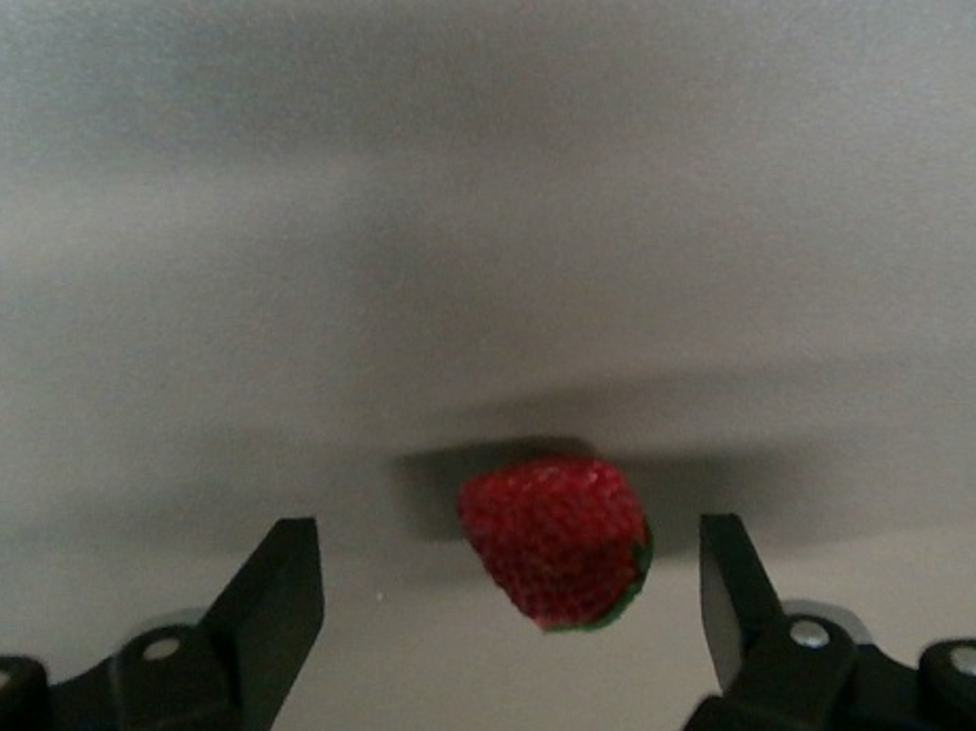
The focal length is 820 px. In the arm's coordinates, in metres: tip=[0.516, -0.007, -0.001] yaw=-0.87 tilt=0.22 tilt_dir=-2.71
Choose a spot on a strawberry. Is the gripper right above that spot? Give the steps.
Strawberry: at (552, 541)
Spot straight below the gripper: (513, 564)
Offset right in the picture: about 0.009 m
Offset up in the picture: about 0.015 m
Picture right, in the arm's axes = (cos(yaw), sin(yaw)) = (cos(-0.87), sin(-0.87)) = (0.645, -0.764)
Picture up, in the arm's axes = (-sin(yaw), cos(yaw)) = (0.764, 0.645)
Move = offset right * picture right + offset up * picture up = 0.009 * (0.645, -0.764) + 0.015 * (0.764, 0.645) = (0.017, 0.003) m
Goal = tip + move = (0.516, -0.007) + (0.017, 0.003) = (0.533, -0.004) m
Distance to move = sqrt(0.017^2 + 0.003^2) = 0.017 m
Lined up (within 0.02 m)? 0.017 < 0.02, so yes
